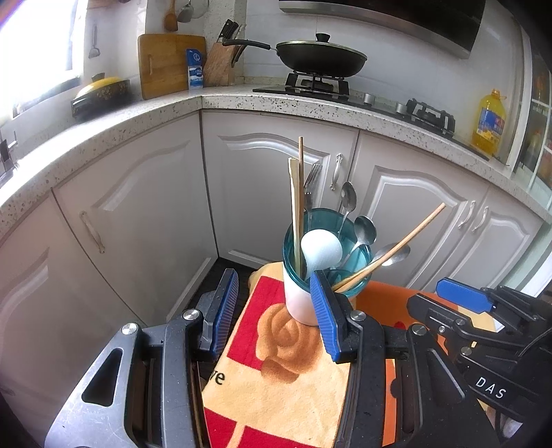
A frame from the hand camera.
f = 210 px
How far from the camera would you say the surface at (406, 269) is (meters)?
0.653 meters.
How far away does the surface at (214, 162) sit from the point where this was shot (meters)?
0.644 meters.
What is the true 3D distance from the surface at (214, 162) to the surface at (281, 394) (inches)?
25.0 inches.
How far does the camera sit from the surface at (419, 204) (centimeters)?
49.9 centimeters.
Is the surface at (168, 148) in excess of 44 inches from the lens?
No.
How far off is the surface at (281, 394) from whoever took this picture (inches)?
8.6 inches.
